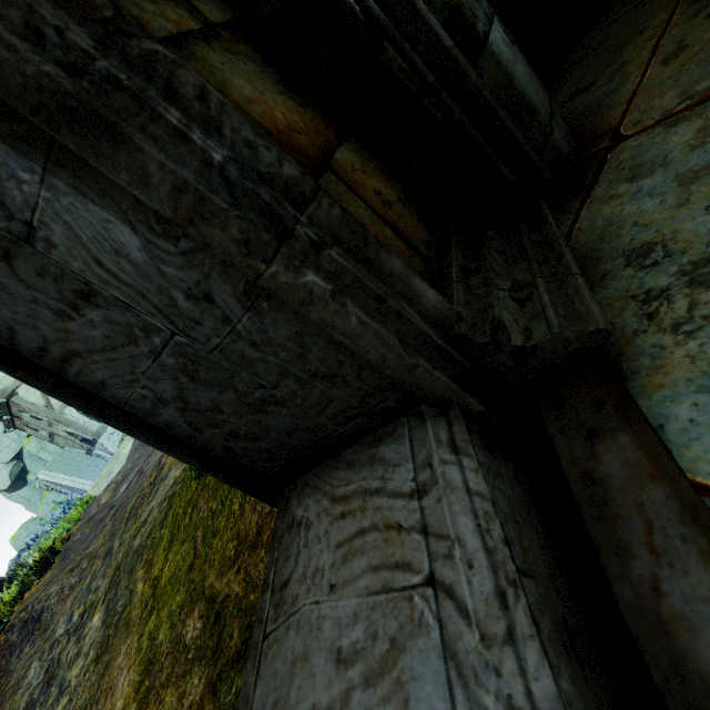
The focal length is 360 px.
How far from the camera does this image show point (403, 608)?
0.56m

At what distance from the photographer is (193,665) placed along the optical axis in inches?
71.2

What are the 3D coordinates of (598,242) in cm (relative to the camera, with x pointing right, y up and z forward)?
(71, 33, 104)

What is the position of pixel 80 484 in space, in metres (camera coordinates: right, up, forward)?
(-20.36, -9.59, 26.33)

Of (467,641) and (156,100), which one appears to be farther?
(156,100)

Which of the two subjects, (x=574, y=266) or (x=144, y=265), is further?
(x=574, y=266)

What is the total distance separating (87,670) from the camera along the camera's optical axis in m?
2.79

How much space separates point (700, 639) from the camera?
18.3 inches

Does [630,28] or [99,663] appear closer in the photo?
[630,28]

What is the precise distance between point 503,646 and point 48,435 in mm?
36065

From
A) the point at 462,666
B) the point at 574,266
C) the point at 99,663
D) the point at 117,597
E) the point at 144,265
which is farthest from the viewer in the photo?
the point at 117,597

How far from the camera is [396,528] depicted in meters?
0.66

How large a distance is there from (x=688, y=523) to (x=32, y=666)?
627 centimetres

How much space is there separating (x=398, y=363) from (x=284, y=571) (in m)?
0.60

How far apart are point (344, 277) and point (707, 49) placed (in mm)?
1476

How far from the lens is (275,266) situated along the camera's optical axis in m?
0.60

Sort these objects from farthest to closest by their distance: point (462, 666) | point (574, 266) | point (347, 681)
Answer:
point (574, 266)
point (347, 681)
point (462, 666)

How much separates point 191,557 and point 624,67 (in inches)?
138

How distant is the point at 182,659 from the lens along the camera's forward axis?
191cm

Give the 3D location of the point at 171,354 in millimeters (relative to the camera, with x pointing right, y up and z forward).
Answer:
(-407, 1, 787)

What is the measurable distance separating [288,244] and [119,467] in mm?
13007

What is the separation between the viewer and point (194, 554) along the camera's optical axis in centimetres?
238

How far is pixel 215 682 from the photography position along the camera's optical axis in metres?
1.62
